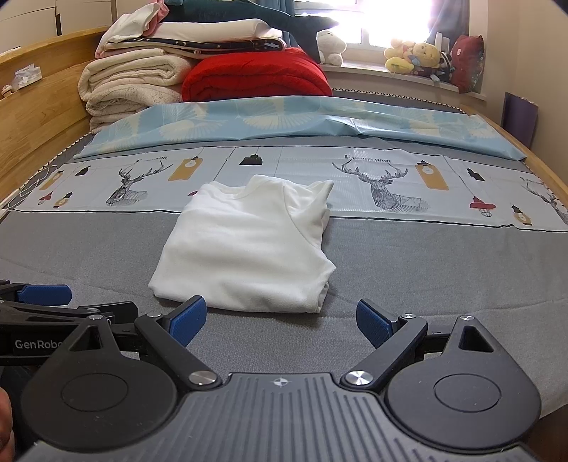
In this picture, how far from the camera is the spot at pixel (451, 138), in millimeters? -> That's 735 millimeters.
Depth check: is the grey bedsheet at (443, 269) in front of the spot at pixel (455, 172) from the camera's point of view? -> yes
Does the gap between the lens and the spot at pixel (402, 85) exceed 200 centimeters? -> no
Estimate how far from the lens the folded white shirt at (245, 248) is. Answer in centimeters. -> 34.6 centimeters or so.
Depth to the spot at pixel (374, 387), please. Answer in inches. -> 2.2 inches from the camera.
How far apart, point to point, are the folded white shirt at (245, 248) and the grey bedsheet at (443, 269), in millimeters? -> approx 300 millimeters
